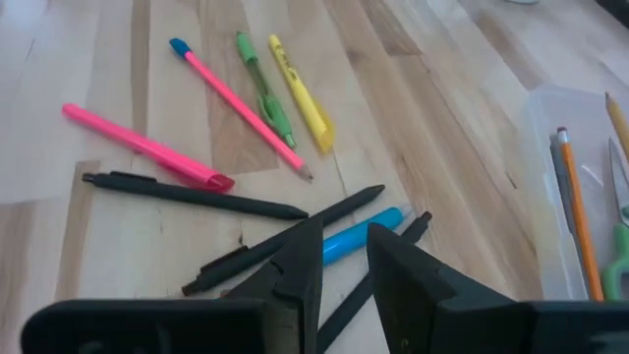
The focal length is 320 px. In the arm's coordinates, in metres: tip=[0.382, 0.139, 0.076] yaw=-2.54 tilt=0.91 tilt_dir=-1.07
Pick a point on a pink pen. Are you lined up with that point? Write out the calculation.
Pink pen: pixel (147, 147)
Where the gripper would land if it went straight down: (311, 292)
Gap right in the picture ≈ -0.113 m
Gap up in the picture ≈ 0.088 m
Picture right, in the arm's axes = (cos(yaw), sin(yaw)) = (cos(-2.54), sin(-2.54)) = (-0.824, -0.566)
Picture up, in the arm's axes = (-sin(yaw), cos(yaw)) = (0.566, -0.824)
Move = gap right * picture right + gap up * picture up = -0.113 * (-0.824, -0.566) + 0.088 * (0.566, -0.824) = (0.143, -0.009) m
Target = tip + move = (0.382, 0.139) + (0.143, -0.009) = (0.525, 0.130) m
Distance to move = sqrt(0.143^2 + (-0.009)^2) = 0.143 m
Lined up (within 0.02 m)? 0.143 >= 0.02, so no
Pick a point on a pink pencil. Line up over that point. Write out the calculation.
Pink pencil: pixel (239, 101)
Where the gripper would land if it went straight down: (311, 292)
Gap right in the picture ≈ -0.060 m
Gap up in the picture ≈ 0.141 m
Picture right, in the arm's axes = (cos(yaw), sin(yaw)) = (cos(-2.54), sin(-2.54)) = (-0.824, -0.566)
Picture up, in the arm's axes = (-sin(yaw), cos(yaw)) = (0.566, -0.824)
Move = gap right * picture right + gap up * picture up = -0.060 * (-0.824, -0.566) + 0.141 * (0.566, -0.824) = (0.129, -0.082) m
Target = tip + move = (0.382, 0.139) + (0.129, -0.082) = (0.511, 0.057) m
Distance to move = sqrt(0.129^2 + (-0.082)^2) = 0.153 m
Lined up to begin with (within 0.02 m)? 0.153 >= 0.02, so no
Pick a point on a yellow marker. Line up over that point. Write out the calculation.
Yellow marker: pixel (302, 95)
Where the gripper would land if it went straight down: (311, 292)
Gap right in the picture ≈ -0.010 m
Gap up in the picture ≈ 0.153 m
Picture right, in the arm's axes = (cos(yaw), sin(yaw)) = (cos(-2.54), sin(-2.54)) = (-0.824, -0.566)
Picture up, in the arm's axes = (-sin(yaw), cos(yaw)) = (0.566, -0.824)
Move = gap right * picture right + gap up * picture up = -0.010 * (-0.824, -0.566) + 0.153 * (0.566, -0.824) = (0.095, -0.120) m
Target = tip + move = (0.382, 0.139) + (0.095, -0.120) = (0.477, 0.019) m
Distance to move = sqrt(0.095^2 + (-0.120)^2) = 0.153 m
Lined up to begin with (within 0.02 m)? 0.153 >= 0.02, so no
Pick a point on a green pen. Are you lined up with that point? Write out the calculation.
Green pen: pixel (262, 88)
Where the gripper would land if it went straight down: (311, 292)
Gap right in the picture ≈ -0.042 m
Gap up in the picture ≈ 0.159 m
Picture right, in the arm's axes = (cos(yaw), sin(yaw)) = (cos(-2.54), sin(-2.54)) = (-0.824, -0.566)
Picture up, in the arm's axes = (-sin(yaw), cos(yaw)) = (0.566, -0.824)
Move = gap right * picture right + gap up * picture up = -0.042 * (-0.824, -0.566) + 0.159 * (0.566, -0.824) = (0.125, -0.107) m
Target = tip + move = (0.382, 0.139) + (0.125, -0.107) = (0.507, 0.032) m
Distance to move = sqrt(0.125^2 + (-0.107)^2) = 0.165 m
Lined up (within 0.02 m)? 0.165 >= 0.02, so no
